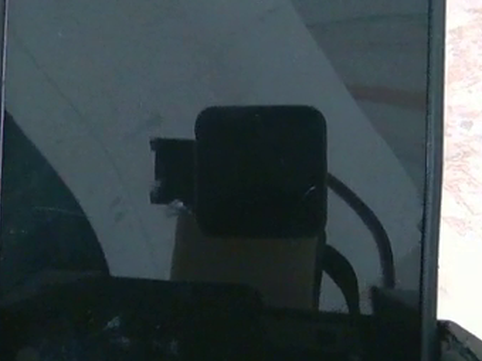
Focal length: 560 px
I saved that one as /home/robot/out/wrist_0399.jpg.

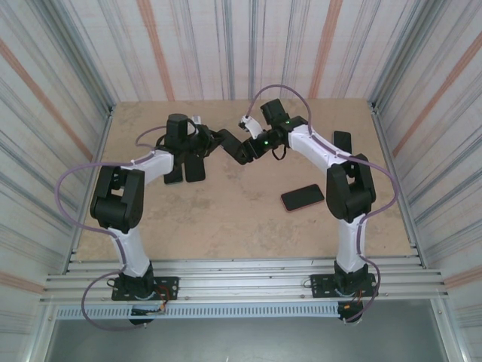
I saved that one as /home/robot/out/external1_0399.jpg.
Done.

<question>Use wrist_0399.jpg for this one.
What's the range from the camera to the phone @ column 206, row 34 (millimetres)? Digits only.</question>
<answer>89</answer>
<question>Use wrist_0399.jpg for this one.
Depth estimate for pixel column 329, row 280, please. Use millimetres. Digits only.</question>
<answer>87</answer>
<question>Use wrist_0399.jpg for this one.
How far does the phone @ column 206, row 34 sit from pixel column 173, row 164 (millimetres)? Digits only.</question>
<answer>22</answer>
